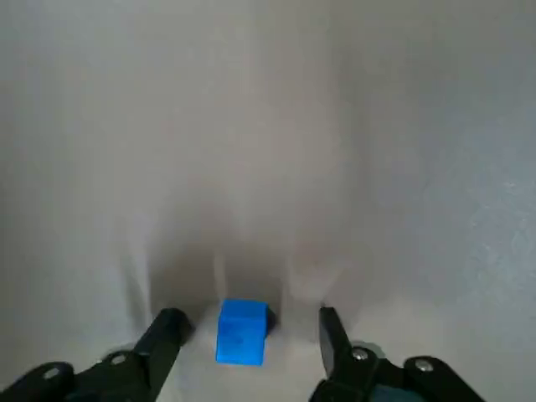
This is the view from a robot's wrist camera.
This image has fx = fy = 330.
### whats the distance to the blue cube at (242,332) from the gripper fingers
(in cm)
Measured from the fingertips, the blue cube at (242,332) is 2.5 centimetres away.

